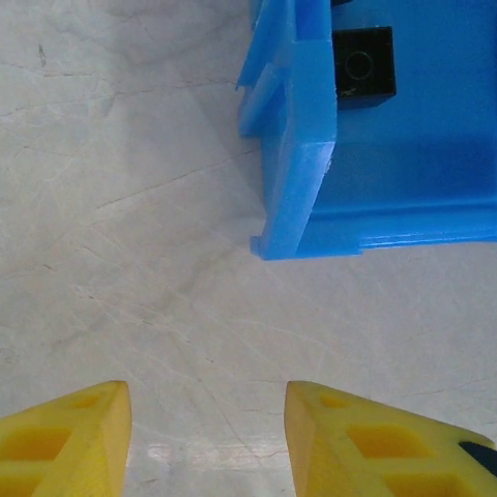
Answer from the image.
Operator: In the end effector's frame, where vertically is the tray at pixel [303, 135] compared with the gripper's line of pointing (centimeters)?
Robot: The tray at pixel [303, 135] is 5.3 centimeters up.
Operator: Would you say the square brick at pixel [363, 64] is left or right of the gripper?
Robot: Looks like right.
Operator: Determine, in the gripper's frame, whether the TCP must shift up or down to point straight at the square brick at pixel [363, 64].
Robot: Shift up.
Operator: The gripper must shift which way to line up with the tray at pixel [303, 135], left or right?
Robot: From what I can see, right.
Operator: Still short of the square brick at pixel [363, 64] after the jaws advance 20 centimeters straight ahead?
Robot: no
